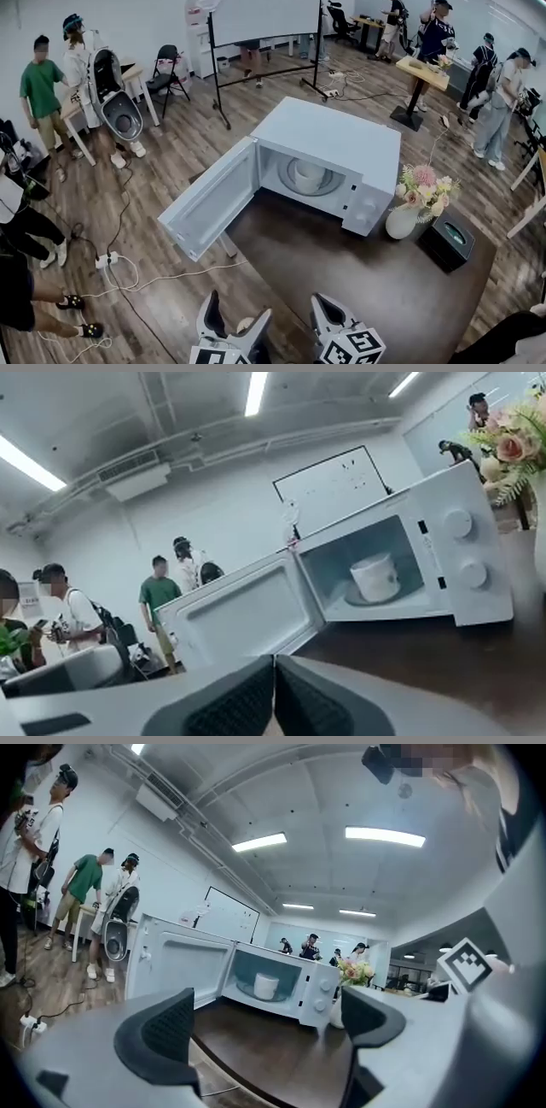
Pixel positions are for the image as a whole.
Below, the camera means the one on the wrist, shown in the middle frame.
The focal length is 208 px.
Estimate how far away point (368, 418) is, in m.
3.882
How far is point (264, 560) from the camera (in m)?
0.512
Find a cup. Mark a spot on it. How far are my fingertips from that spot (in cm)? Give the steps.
Where the fingertips would meet: at (263, 652), depth ≈ 10.7 cm
Cup: at (374, 574), depth ≈ 42.7 cm
Forward = object depth - fingertip depth = 42.7 - 10.7 = 32.0 cm
Right of the fingertips ≈ 21.9 cm
Down from the fingertips ≈ -0.8 cm
Total distance = √(forward² + right² + down²) = √(32.0² + 21.9² + (-0.8)²) = 38.8 cm
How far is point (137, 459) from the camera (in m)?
2.469
